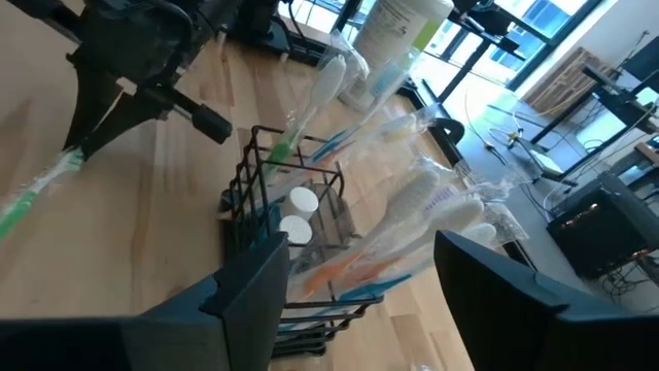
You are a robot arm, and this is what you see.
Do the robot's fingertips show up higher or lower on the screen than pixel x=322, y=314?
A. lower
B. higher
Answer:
B. higher
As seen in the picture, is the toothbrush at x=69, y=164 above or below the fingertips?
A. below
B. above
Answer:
B. above
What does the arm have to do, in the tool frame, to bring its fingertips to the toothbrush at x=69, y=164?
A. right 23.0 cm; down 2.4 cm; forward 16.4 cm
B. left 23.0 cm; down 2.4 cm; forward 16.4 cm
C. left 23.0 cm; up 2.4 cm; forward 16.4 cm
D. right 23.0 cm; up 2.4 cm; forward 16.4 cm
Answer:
B. left 23.0 cm; down 2.4 cm; forward 16.4 cm
